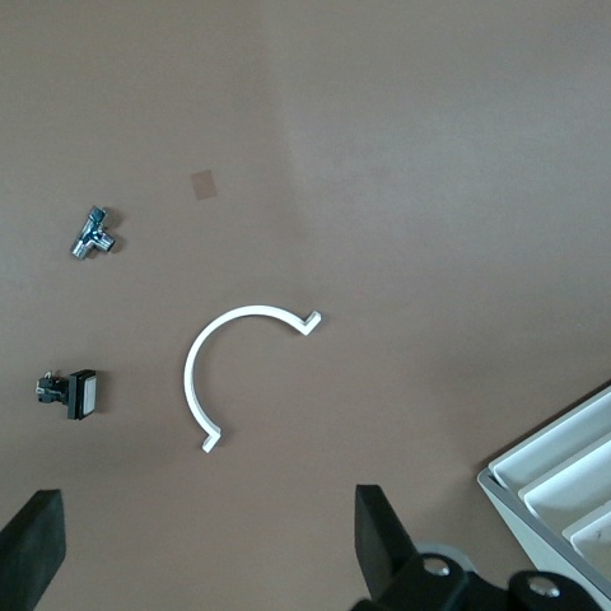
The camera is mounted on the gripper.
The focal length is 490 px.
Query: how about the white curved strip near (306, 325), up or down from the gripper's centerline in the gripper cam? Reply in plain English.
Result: Go up to aim at the white curved strip near (306, 325).
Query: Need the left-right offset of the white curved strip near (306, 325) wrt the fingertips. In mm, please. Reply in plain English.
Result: Roughly 78 mm to the right for the white curved strip near (306, 325).
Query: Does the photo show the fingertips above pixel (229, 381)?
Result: No.
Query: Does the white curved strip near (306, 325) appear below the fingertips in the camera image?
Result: No.
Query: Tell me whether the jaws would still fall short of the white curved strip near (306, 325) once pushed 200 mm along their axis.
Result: Yes
